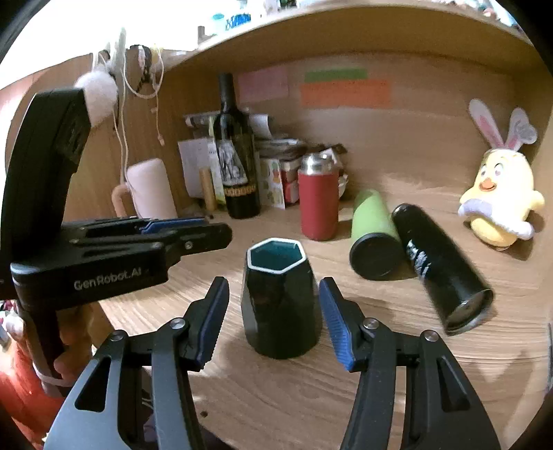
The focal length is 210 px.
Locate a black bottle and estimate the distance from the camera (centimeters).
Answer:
(439, 267), 16.4 centimeters

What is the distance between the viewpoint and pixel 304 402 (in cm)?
12.4

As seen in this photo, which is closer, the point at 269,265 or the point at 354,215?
the point at 269,265

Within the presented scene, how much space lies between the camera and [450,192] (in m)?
0.35

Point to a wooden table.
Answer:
[397,374]

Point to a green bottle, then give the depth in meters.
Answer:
[373, 235], 0.213 meters

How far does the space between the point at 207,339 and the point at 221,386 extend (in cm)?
11.2

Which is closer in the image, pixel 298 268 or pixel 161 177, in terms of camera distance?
pixel 298 268

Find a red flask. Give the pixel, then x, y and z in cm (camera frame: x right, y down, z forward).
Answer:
(318, 204), at (6.7, -3.6, 30.4)

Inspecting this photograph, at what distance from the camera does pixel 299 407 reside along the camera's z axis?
0.12 metres

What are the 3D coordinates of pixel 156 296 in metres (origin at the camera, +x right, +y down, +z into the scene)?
(-0.156, 0.090, 0.247)

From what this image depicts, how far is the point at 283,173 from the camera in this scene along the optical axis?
42.9 centimetres

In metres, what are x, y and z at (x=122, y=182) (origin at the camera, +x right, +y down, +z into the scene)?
(-0.312, -0.097, 0.356)

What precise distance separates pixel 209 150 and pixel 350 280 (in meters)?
0.38

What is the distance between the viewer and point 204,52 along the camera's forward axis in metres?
0.27

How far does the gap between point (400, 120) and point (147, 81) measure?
1.811ft

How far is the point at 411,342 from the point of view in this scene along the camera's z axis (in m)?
0.06

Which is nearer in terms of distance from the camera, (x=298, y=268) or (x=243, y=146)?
(x=298, y=268)

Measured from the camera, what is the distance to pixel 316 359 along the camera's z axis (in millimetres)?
160

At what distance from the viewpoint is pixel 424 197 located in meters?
0.38

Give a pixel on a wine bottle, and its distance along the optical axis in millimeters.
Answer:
(237, 163), 379 millimeters

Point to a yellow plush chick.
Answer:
(498, 204)

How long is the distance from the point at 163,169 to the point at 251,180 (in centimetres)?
17.6
